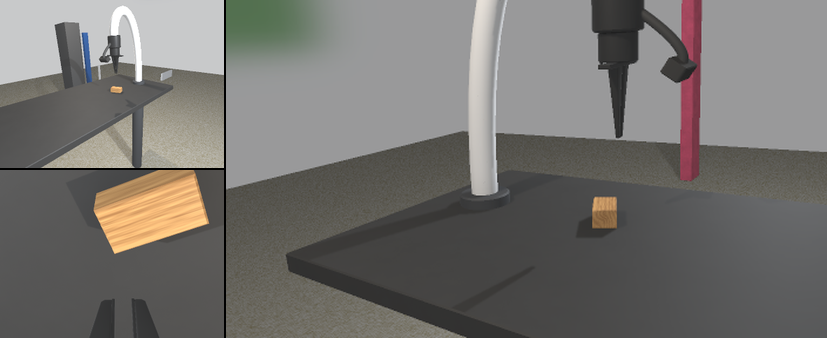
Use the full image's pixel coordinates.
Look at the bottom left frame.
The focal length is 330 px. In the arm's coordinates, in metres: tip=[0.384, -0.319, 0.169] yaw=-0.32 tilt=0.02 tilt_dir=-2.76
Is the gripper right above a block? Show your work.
Block: pixel (151, 207)
Where the gripper would land: (123, 173)
Offset right in the picture ≈ 0.016 m
Offset up in the picture ≈ -0.011 m
Picture right, in the arm's axes = (cos(yaw), sin(yaw)) = (cos(-0.32), sin(-0.32)) = (0.949, -0.315)
Picture up, in the arm's axes = (-sin(yaw), cos(yaw)) = (0.315, 0.949)
Move = offset right × picture right + offset up × picture up = 0.016 × (0.949, -0.315) + (-0.011) × (0.315, 0.949) = (0.012, -0.015) m
Target = tip + move = (0.384, -0.319) + (0.012, -0.015) = (0.396, -0.334) m
Length of the move = √(0.012² + (-0.015)²) = 0.019 m
Lined up (within 0.02 m)? 0.019 < 0.02, so yes
